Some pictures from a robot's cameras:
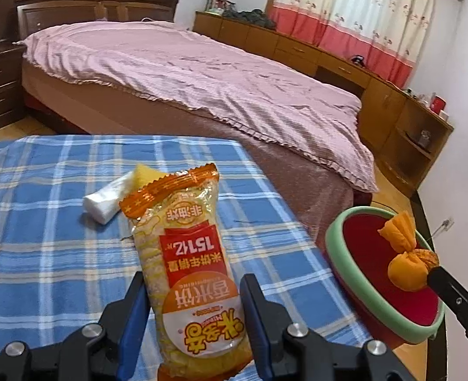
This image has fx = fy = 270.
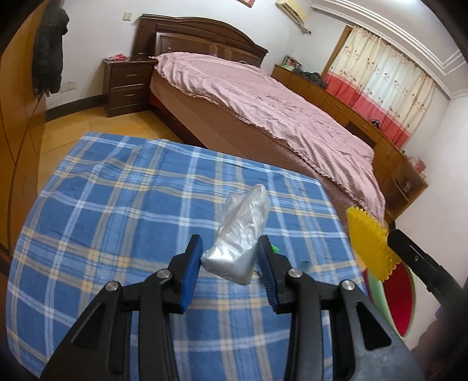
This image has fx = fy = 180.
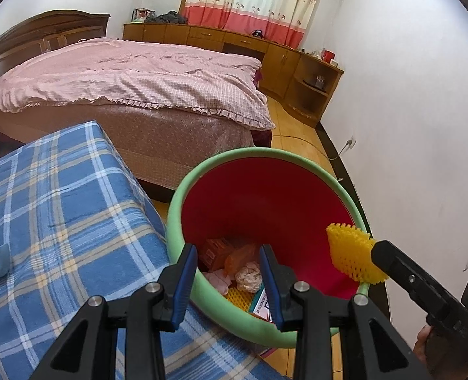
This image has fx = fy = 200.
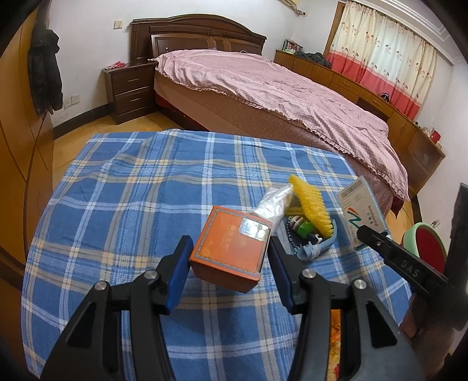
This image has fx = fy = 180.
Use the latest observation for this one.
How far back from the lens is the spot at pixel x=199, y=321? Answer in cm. about 12.4 cm
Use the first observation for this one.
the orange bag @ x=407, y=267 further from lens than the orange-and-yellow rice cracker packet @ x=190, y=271 yes
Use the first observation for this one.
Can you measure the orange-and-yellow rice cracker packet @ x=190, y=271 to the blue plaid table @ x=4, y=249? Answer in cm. about 23.9 cm
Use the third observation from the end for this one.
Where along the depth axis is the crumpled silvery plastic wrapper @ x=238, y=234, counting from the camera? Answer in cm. about 11.4 cm
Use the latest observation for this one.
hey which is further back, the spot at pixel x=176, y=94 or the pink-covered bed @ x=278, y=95 the spot at pixel x=176, y=94
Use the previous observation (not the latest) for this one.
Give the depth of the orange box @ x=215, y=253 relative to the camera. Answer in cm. about 34.9 cm
